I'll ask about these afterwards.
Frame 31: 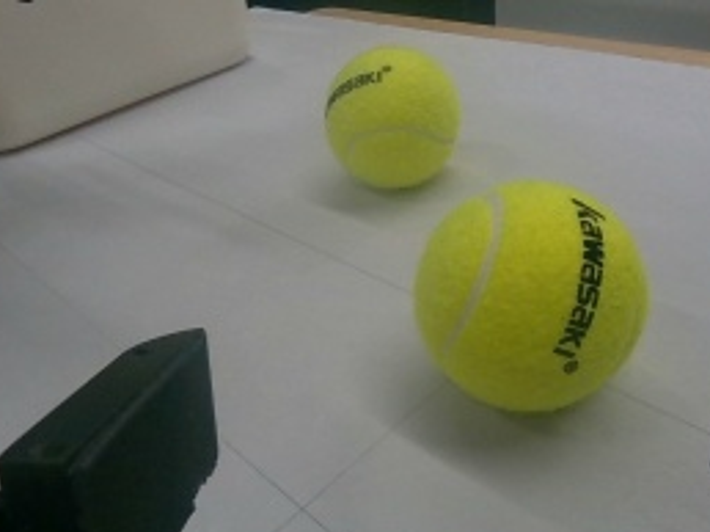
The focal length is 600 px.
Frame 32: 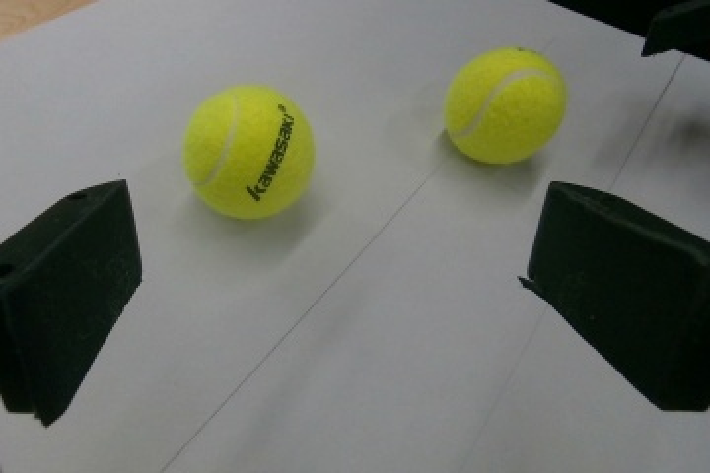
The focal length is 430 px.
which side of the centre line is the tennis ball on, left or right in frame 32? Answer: left
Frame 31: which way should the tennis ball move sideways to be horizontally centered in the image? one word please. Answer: left
